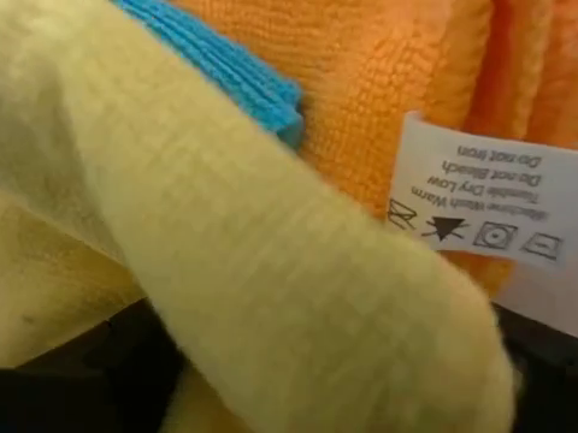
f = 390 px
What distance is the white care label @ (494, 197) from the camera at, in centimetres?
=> approx. 8.1 centimetres
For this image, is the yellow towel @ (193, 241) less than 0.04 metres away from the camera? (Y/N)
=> N
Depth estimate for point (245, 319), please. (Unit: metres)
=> approx. 0.060 metres
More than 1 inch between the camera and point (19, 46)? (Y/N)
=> Y
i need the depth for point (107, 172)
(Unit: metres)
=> approx. 0.066 metres
